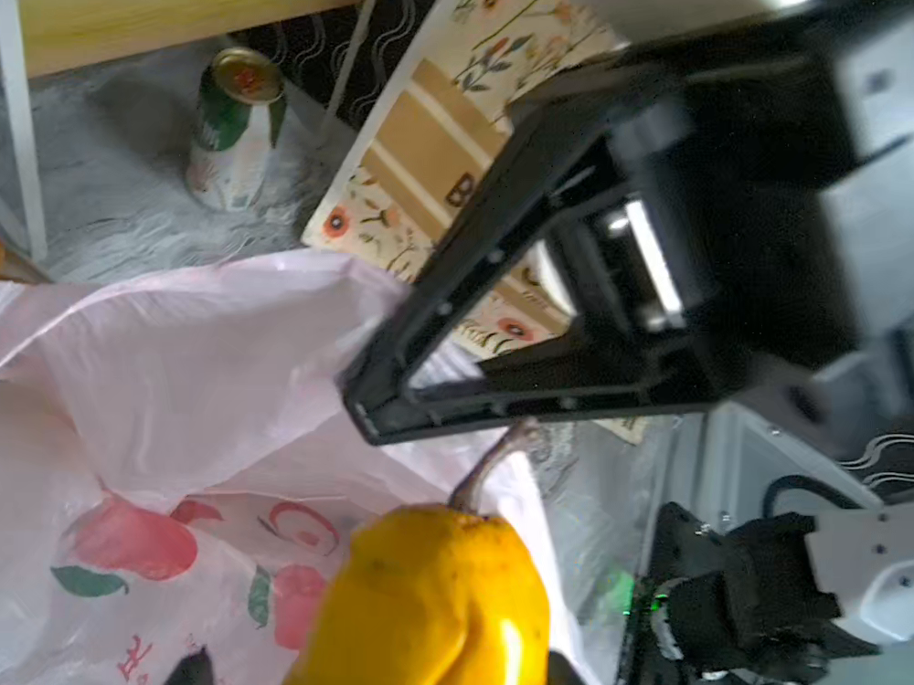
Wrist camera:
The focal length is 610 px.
Ignore everything else; how wide is the can at pixel (232, 132) (mm)? Answer in JSON. -> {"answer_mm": 58}
